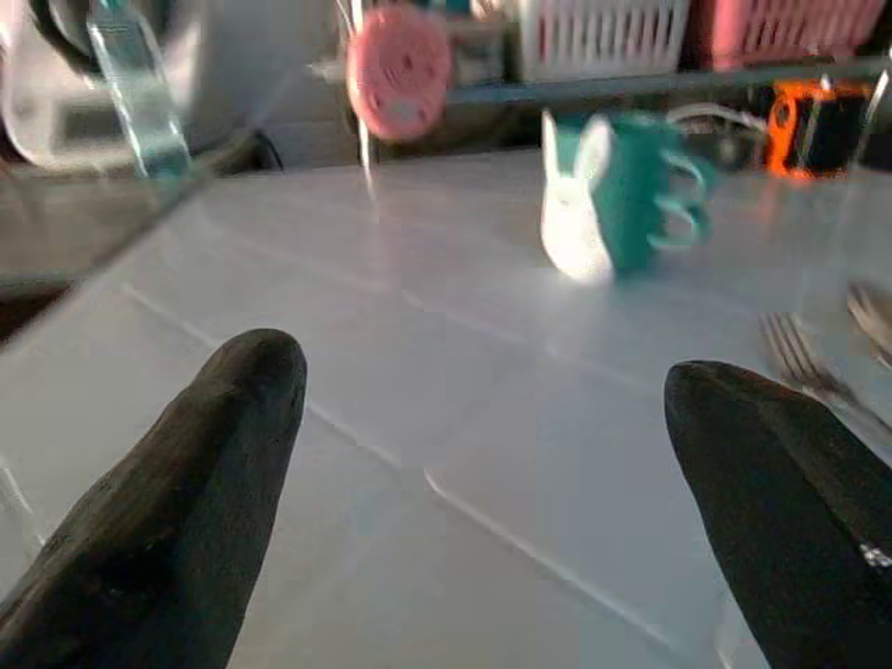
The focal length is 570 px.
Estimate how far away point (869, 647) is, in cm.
5.7
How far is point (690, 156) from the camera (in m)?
0.316
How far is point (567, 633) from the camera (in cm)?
16.1
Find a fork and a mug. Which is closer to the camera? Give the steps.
Fork: at (800, 368), depth ~ 27.1 cm
Mug: at (611, 163), depth ~ 32.1 cm
Comparison: 27.1 < 32.1
Closer to the camera: fork
